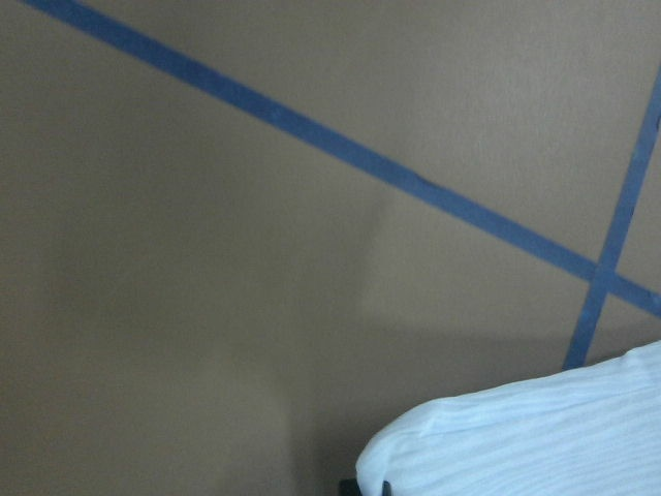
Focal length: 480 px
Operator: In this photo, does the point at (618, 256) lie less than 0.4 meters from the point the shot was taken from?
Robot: yes
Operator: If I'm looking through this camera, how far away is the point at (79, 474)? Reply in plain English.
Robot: The camera sees the point at (79, 474) at a depth of 0.181 meters.
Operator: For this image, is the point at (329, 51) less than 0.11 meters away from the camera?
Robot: no
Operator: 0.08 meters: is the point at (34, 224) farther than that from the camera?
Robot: yes
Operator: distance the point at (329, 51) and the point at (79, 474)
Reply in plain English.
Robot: The distance separating the point at (329, 51) and the point at (79, 474) is roughly 0.196 meters.
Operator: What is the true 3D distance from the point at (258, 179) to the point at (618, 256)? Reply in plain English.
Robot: Taking depth into account, the point at (258, 179) and the point at (618, 256) are 0.169 meters apart.
